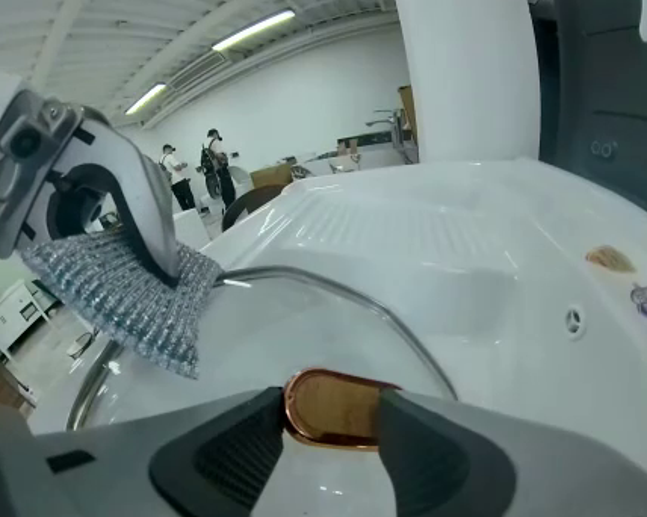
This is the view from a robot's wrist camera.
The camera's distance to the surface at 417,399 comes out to 8.1 centimetres.
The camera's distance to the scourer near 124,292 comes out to 8.6 centimetres.
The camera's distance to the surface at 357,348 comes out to 23.9 centimetres.
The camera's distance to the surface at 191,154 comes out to 452.6 centimetres.
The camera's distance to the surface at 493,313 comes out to 20.9 centimetres.
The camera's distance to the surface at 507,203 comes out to 27.0 centimetres.
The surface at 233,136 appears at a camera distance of 412.1 centimetres.
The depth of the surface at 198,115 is 400.0 centimetres.
